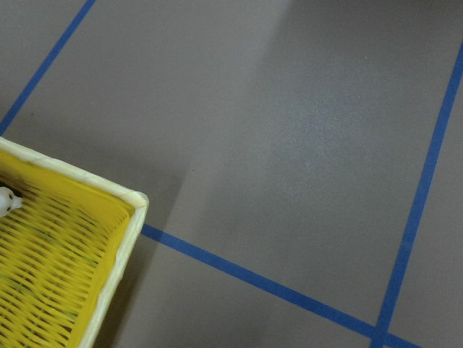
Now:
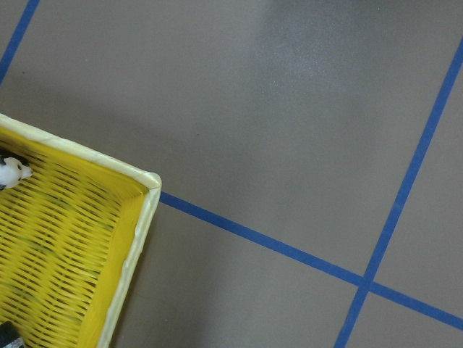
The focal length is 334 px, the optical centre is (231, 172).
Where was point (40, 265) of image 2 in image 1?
[15, 306]
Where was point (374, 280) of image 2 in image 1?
[389, 332]
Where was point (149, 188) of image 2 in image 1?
[135, 208]
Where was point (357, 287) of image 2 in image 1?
[369, 339]
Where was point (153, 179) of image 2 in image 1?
[139, 197]
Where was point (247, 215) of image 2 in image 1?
[243, 254]
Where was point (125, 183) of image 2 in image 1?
[111, 205]
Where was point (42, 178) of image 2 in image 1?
[32, 212]
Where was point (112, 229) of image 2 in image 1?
[96, 265]
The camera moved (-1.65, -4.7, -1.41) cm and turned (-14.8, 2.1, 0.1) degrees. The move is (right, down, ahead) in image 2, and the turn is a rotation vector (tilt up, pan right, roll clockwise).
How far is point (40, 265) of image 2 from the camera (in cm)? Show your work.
In image 1: (15, 306)
Lens distortion: small
Corrected for the turn = (15, 306) rotated by (14.8, -2.1, -0.1) degrees = (12, 216)
Shift in y = 216 - 265 = -49 px
Pixels from centre = 216 - 172 = 44 px
Depth = (focal length * move down - pixels from centre * move ahead) / shift = (334 * (-4.7) - 44 * (-1.41)) / (-49) = (-1569.8 - (-62.04)) / (-49) = -1507.76 / (-49) = 30.8 cm
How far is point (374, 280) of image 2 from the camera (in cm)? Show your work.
In image 1: (389, 332)
Lens distortion: small
Corrected for the turn = (389, 332) rotated by (14.8, -2.1, -0.1) degrees = (362, 234)
Shift in y = 234 - 280 = -46 px
Pixels from centre = 234 - 172 = 62 px
Depth = (focal length * move down - pixels from centre * move ahead) / shift = (334 * (-4.7) - 62 * (-1.41)) / (-46) = (-1569.8 - (-87.42)) / (-46) = -1482.38 / (-46) = 32.2 cm
